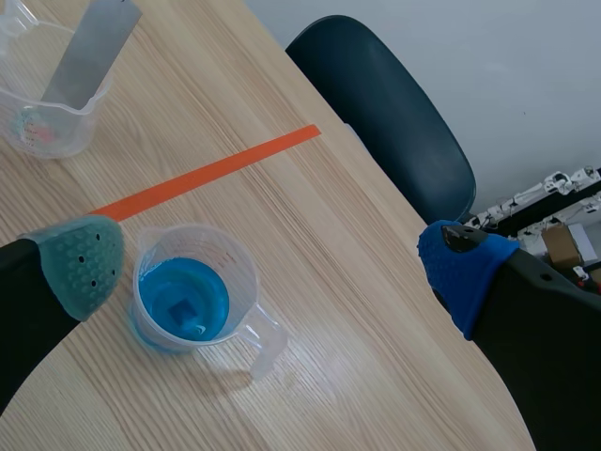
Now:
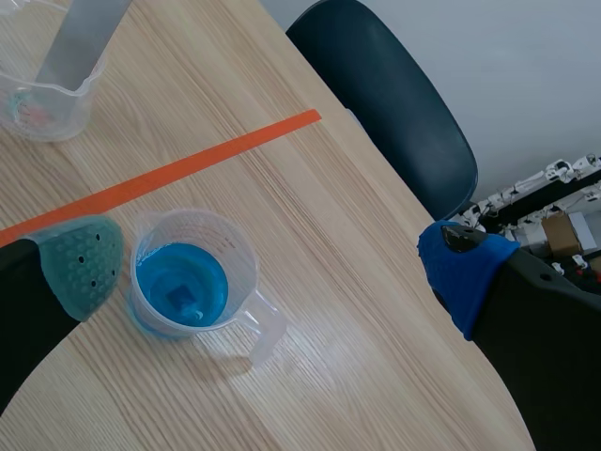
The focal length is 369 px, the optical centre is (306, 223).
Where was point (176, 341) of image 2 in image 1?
[177, 356]
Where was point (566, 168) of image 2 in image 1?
[564, 180]
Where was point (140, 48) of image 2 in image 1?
[143, 66]
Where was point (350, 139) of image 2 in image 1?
[349, 153]
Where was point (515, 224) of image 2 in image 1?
[514, 235]
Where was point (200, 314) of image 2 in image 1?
[202, 328]
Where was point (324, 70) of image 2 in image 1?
[323, 87]
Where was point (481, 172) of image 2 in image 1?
[479, 185]
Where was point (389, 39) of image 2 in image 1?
[386, 56]
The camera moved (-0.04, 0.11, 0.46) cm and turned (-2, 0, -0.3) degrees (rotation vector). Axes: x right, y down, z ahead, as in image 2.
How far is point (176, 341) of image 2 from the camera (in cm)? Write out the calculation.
Match in image 1: (177, 356)
Lens distortion: small
Without the rotation = (177, 356) rotated by (2, 0, 0.3) degrees = (178, 341)
Disparity in x = 178 - 176 = 2 px, too small to triangulate
Estimated depth ≈ 31.9 cm
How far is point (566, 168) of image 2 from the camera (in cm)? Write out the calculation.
Match in image 1: (564, 180)
Lens distortion: small
Without the rotation = (564, 180) rotated by (2, 0, 0.3) degrees = (565, 168)
Disparity in x = 565 - 566 = -1 px, too small to triangulate
Estimated depth ≈ 147.8 cm
